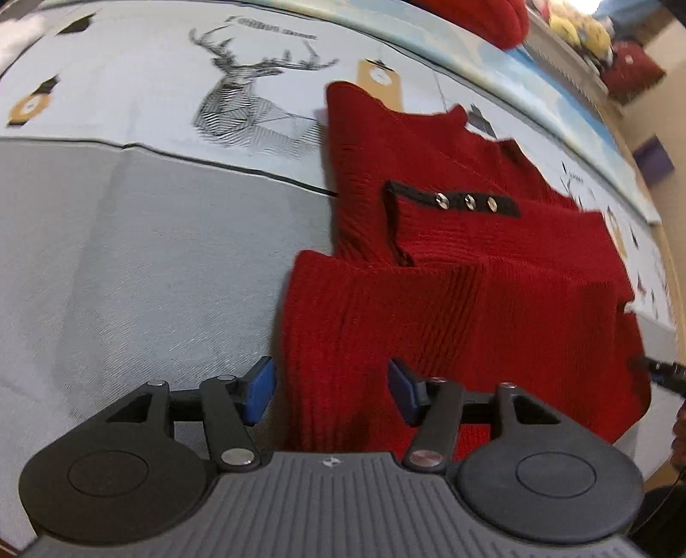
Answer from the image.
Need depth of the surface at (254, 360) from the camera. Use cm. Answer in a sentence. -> Measured from the camera, the surface at (254, 360) is 19.6 centimeters away.
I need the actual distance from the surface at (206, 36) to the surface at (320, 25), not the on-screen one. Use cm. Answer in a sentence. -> The distance separating the surface at (206, 36) and the surface at (320, 25) is roughly 17.2 centimeters.
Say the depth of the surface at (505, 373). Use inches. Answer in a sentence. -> The range from the camera to the surface at (505, 373) is 7.2 inches.
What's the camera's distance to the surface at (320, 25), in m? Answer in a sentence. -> From the lens, the surface at (320, 25) is about 0.345 meters away.
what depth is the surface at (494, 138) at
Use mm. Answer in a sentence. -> In camera coordinates, the surface at (494, 138) has a depth of 394 millimeters.
